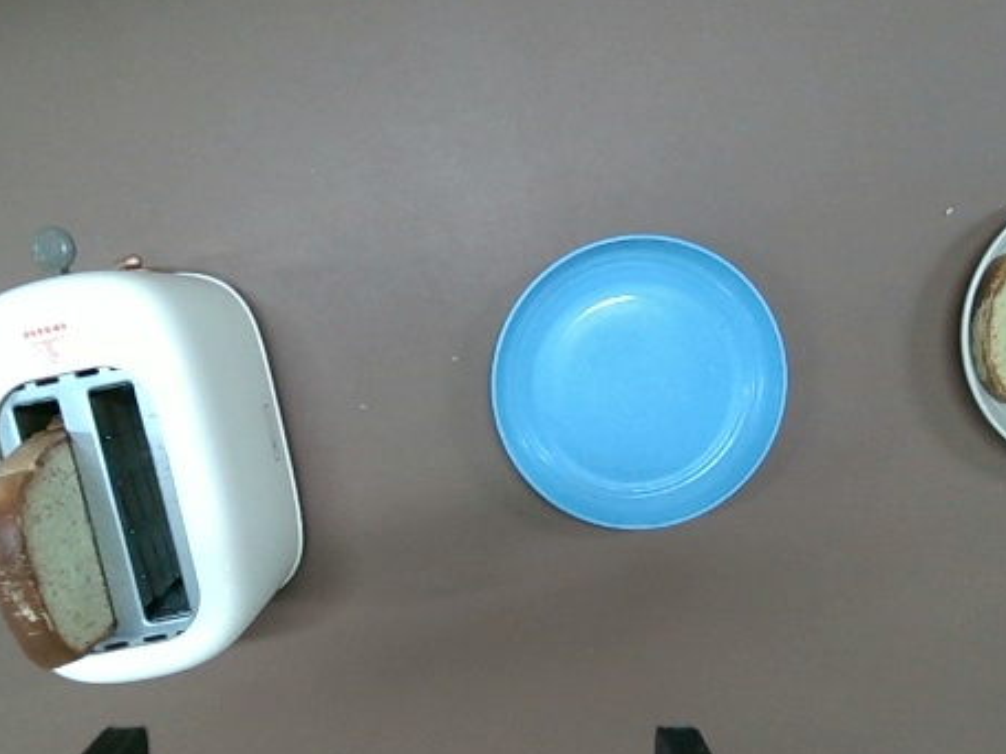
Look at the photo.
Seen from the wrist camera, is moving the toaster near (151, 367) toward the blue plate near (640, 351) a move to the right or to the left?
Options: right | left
right

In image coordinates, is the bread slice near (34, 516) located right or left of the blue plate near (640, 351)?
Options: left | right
left

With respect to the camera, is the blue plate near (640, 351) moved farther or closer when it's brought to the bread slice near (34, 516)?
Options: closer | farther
closer

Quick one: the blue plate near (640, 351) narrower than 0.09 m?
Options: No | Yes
No

